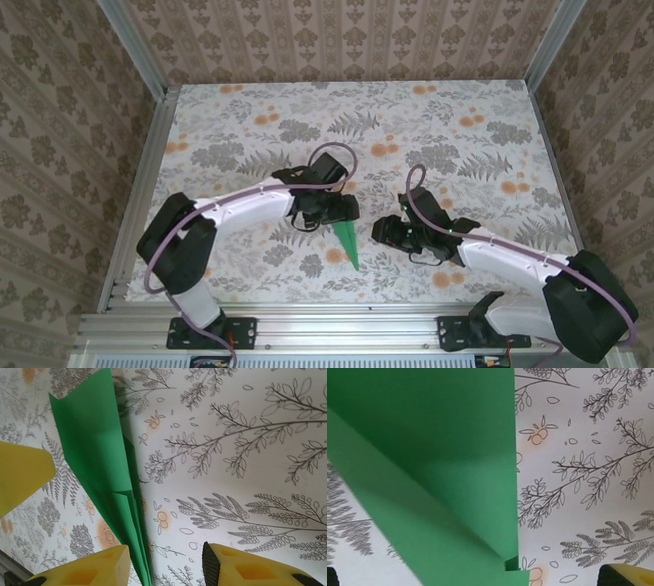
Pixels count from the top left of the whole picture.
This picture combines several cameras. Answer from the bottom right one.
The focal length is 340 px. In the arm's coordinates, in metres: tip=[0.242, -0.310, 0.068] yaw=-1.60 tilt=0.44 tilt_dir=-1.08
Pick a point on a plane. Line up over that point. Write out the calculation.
Plane: at (432, 463)
Where the gripper would land: (422, 517)
Error right in the picture ≈ 0.003 m
Error up in the picture ≈ 0.022 m
Picture right, in the arm's axes = (cos(yaw), sin(yaw)) = (cos(-1.60), sin(-1.60)) = (-0.029, -1.000)
Picture up, in the arm's axes = (-sin(yaw), cos(yaw)) = (1.000, -0.029)
Move = error right × picture right + error up × picture up = 0.003 × (-0.029, -1.000) + 0.022 × (1.000, -0.029) = (0.022, -0.004) m
New position = tip + move = (0.242, -0.310) + (0.022, -0.004) = (0.264, -0.314) m
Distance to move = √(0.022² + (-0.004)²) = 0.022 m
Lined up to begin with (within 0.02 m)? 0.022 ≥ 0.02, so no
